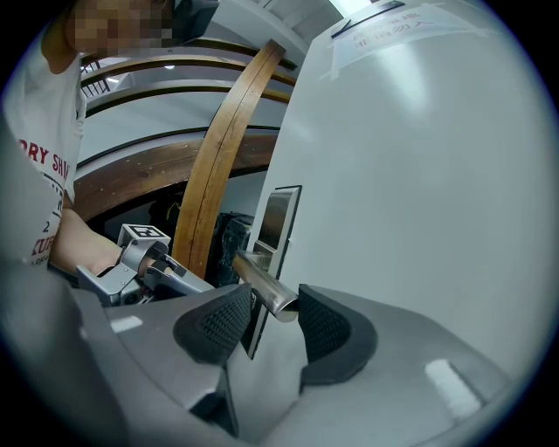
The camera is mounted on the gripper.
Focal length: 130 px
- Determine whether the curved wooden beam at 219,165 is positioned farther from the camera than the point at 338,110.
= yes
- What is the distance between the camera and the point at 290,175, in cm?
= 22.7
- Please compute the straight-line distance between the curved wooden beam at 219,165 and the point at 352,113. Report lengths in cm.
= 51.4
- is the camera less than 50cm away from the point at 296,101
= yes
